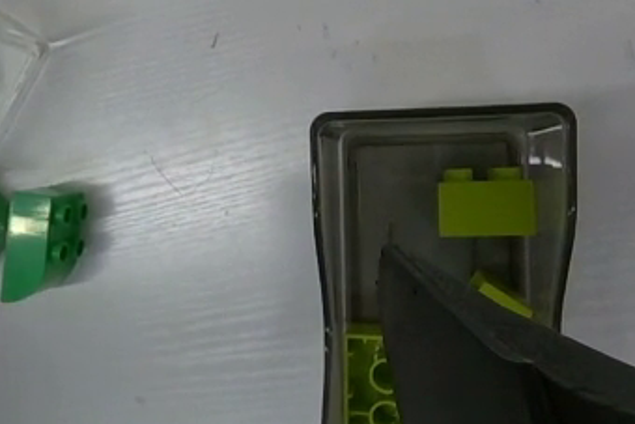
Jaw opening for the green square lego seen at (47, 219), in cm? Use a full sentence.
The green square lego seen at (47, 219) is approximately 3.2 cm in width.
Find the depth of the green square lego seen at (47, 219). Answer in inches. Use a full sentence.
The green square lego seen at (47, 219) lies at roughly 11.8 in from the camera.
